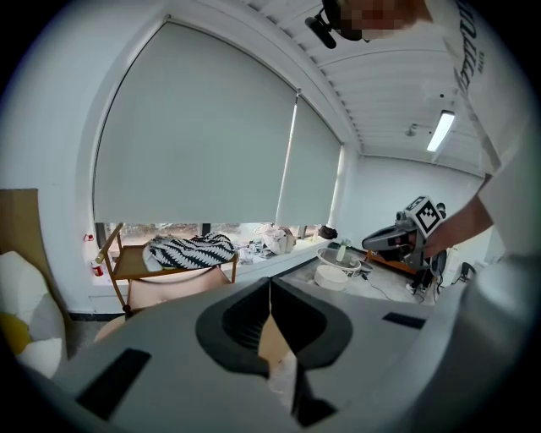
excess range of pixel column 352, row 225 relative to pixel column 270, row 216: 5.6ft
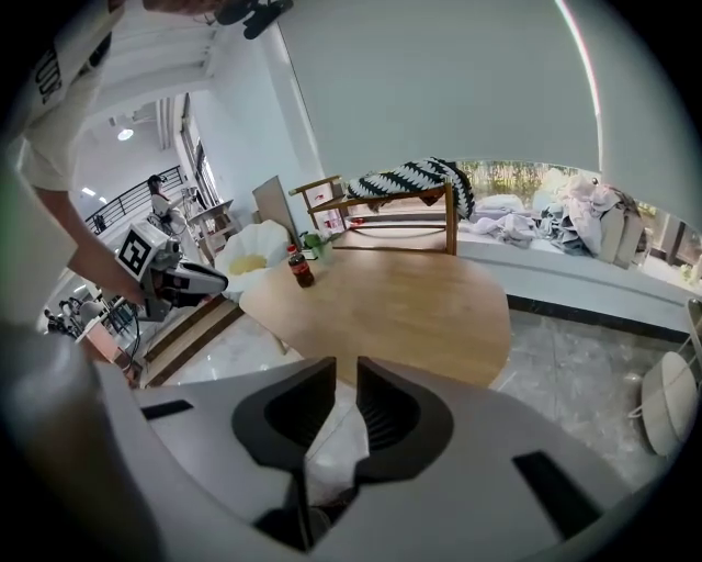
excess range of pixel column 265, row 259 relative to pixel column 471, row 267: 3.7ft
